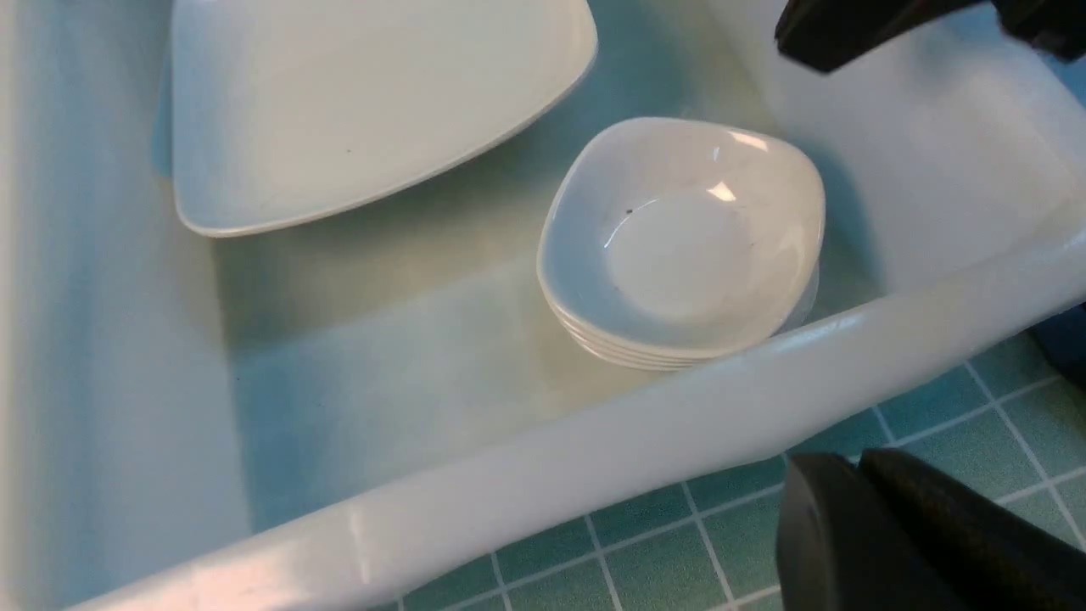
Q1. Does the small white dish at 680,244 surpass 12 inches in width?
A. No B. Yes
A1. A

